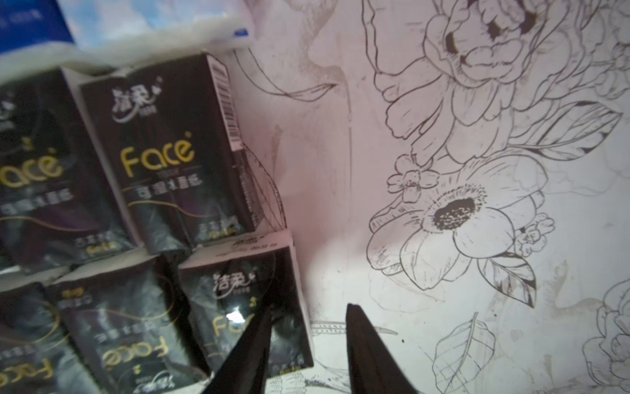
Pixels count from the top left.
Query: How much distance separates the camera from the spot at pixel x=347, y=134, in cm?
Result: I'd say 10.4 centimetres.
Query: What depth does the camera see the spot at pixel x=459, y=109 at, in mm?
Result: I'd say 105 millimetres.
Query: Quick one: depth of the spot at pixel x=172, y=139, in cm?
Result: Estimated at 7.8 centimetres.
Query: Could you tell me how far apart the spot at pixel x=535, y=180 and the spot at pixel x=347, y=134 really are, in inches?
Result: roughly 4.1 inches
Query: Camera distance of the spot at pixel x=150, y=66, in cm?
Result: Maybe 7.2 centimetres.
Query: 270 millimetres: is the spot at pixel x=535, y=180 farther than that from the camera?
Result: No
